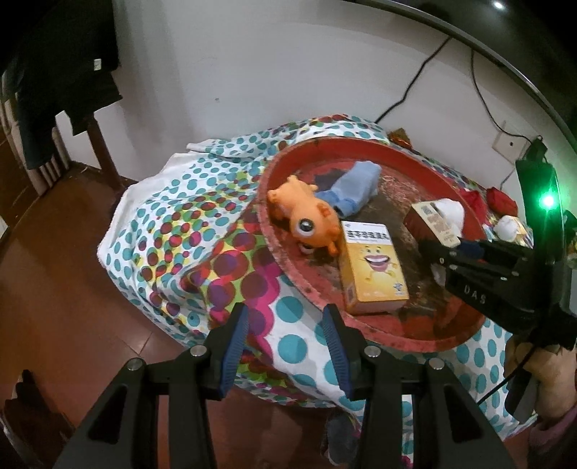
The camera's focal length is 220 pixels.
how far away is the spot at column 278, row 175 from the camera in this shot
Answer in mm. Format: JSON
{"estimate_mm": 257}
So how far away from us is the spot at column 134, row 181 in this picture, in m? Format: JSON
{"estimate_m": 1.021}
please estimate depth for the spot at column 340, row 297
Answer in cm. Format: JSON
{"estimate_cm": 19.3}
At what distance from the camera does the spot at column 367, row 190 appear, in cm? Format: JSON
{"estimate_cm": 23.1}
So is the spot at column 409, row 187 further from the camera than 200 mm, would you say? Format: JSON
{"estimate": true}
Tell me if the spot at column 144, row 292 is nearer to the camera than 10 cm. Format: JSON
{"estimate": false}
